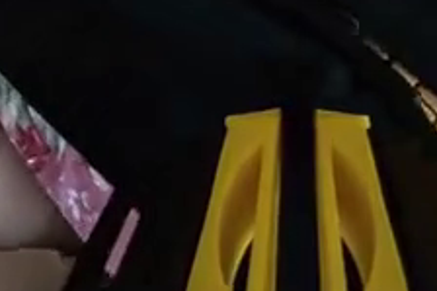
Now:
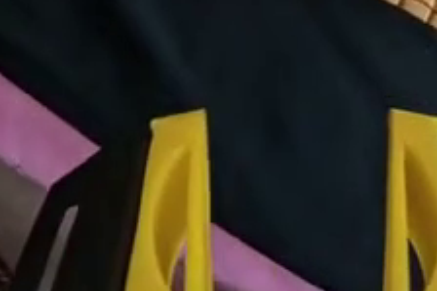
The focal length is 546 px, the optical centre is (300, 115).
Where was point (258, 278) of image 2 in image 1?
out of view
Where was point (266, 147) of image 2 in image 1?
out of view
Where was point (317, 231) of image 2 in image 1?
out of view
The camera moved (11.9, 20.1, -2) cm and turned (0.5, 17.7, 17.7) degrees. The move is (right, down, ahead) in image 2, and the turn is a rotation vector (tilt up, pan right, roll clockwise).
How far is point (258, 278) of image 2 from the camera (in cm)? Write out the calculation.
Match in image 1: out of view, so can't triangulate
Estimated depth ~ 35.1 cm
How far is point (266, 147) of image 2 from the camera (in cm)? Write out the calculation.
Match in image 1: out of view, so can't triangulate
Estimated depth ~ 34.4 cm
